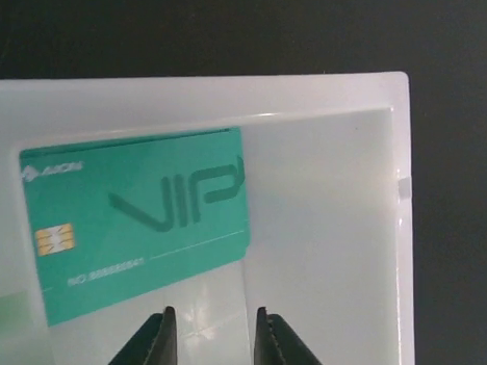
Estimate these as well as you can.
Before grasping the teal credit card at (136,215), what lateral and vertical alignment move is needed? (in mm) Format: JSON Positive means right and up. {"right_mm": -29, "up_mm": 1}
What is the projected distance from the fingertips to the teal credit card at (136,215) along the approach direction? (in mm) Format: JSON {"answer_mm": 56}
